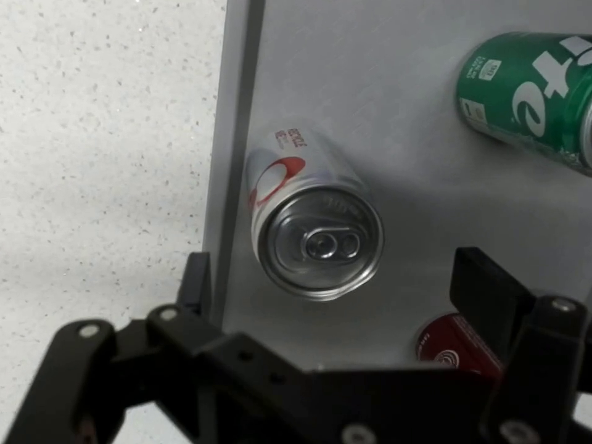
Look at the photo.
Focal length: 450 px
What's the grasp width for the silver can located at (x=308, y=170)?
A) 5 cm B) 22 cm C) 11 cm
Answer:
A
What is the true 3D distance from the green Sprite can located at (x=539, y=93) to the red can located at (x=452, y=343)?
A) 18 cm B) 34 cm
Answer:
A
